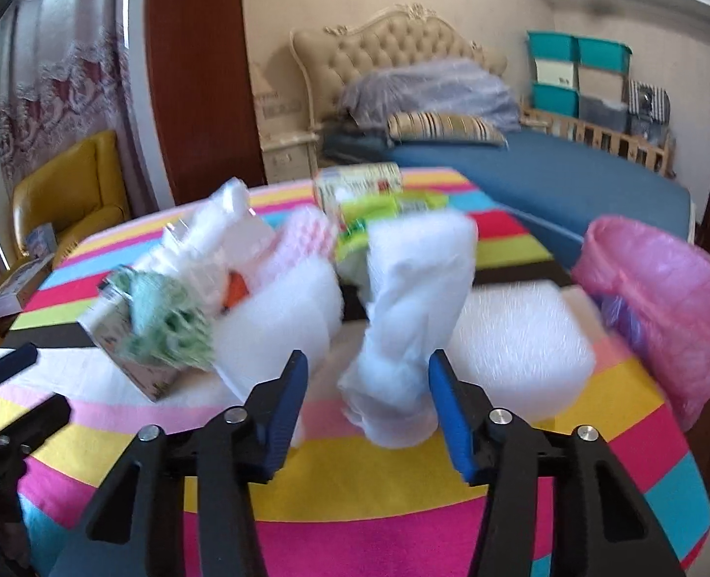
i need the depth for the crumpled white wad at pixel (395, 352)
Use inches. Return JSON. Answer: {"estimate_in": 4.7}
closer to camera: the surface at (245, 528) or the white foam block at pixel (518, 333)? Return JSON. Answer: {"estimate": "surface at (245, 528)"}
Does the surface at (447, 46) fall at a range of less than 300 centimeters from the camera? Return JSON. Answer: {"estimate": true}
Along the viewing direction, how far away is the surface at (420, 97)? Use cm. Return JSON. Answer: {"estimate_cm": 146.6}
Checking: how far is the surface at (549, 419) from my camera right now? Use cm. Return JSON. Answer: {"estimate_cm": 13.0}
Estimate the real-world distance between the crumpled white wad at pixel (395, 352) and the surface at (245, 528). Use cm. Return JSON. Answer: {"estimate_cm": 8.9}
